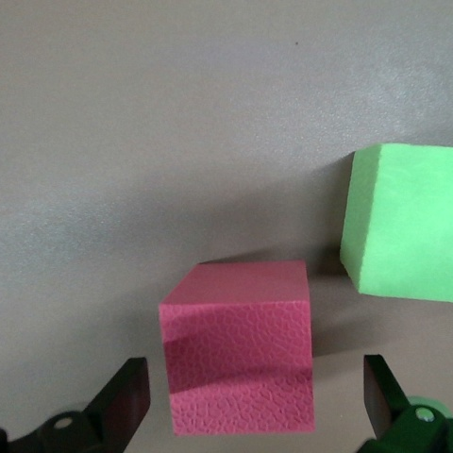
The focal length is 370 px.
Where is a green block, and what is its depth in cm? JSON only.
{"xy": [440, 224], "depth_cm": 13.6}
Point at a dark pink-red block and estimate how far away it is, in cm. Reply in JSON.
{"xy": [239, 351], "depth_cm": 14.0}
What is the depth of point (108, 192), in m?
0.20
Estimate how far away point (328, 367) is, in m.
0.21
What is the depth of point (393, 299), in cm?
20.3
